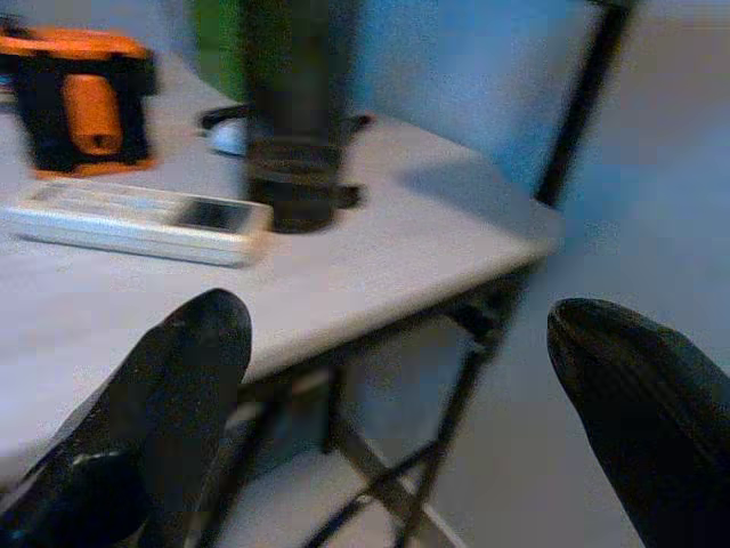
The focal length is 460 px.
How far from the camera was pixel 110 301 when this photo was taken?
21.7cm

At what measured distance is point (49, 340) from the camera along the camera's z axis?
19.0cm

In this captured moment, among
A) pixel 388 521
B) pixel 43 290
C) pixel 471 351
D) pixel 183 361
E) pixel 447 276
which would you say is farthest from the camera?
pixel 388 521

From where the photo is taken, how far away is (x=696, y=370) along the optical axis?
6.7 centimetres

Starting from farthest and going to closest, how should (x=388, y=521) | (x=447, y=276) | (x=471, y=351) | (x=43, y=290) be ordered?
(x=388, y=521)
(x=471, y=351)
(x=447, y=276)
(x=43, y=290)

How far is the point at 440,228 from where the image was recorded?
35.1cm

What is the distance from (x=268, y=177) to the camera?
288 millimetres

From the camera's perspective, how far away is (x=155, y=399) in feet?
0.203

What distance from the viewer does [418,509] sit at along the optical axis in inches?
29.42

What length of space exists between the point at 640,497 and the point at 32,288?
0.248 m

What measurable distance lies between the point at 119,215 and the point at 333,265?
0.394 feet

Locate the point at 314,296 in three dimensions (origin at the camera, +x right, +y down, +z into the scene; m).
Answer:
(-0.027, 0.015, 0.250)

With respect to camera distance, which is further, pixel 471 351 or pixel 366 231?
pixel 471 351

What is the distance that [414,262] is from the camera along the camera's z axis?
0.302 meters

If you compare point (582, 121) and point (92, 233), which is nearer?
point (92, 233)

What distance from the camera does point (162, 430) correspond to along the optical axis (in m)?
0.061

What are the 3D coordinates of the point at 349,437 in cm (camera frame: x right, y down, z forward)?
(-3.0, 32.2, 88.2)

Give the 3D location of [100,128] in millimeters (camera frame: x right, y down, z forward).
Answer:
(-170, -90, 297)

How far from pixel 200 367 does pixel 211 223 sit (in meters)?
0.196

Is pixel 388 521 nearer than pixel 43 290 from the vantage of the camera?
No

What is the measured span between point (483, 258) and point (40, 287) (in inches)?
10.22

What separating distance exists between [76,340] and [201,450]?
0.151 meters

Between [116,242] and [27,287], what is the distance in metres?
0.046
